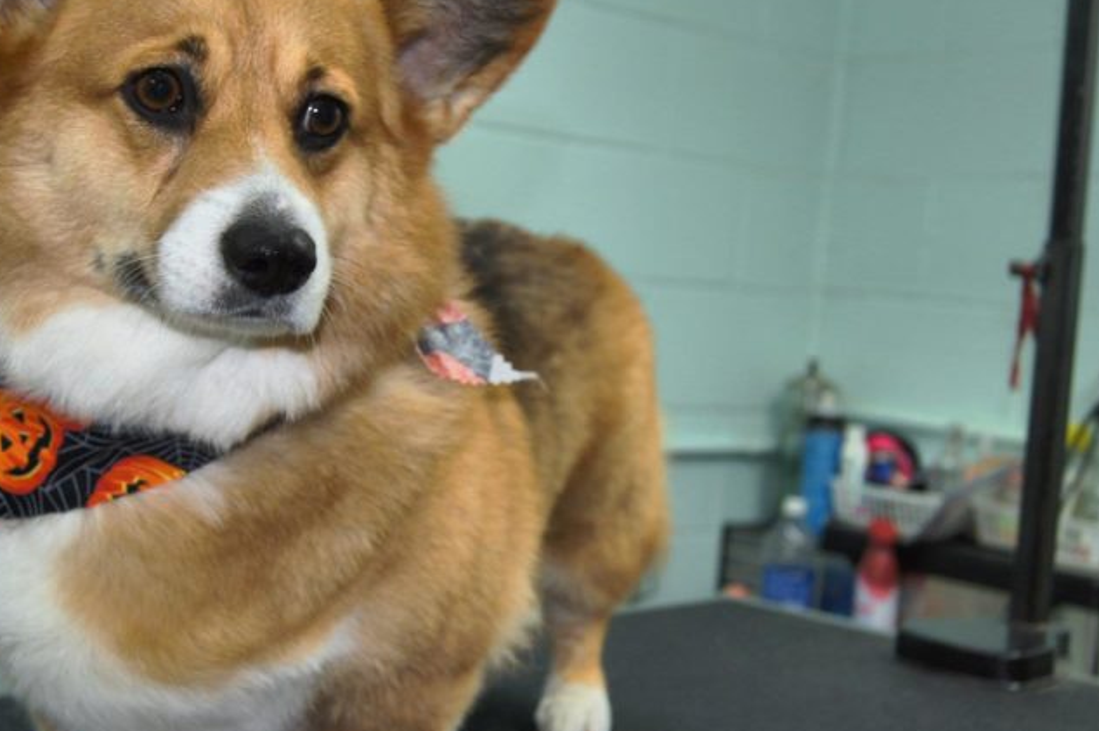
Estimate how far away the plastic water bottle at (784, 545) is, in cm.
297.1
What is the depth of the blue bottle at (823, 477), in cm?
301.4
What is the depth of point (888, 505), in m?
2.77
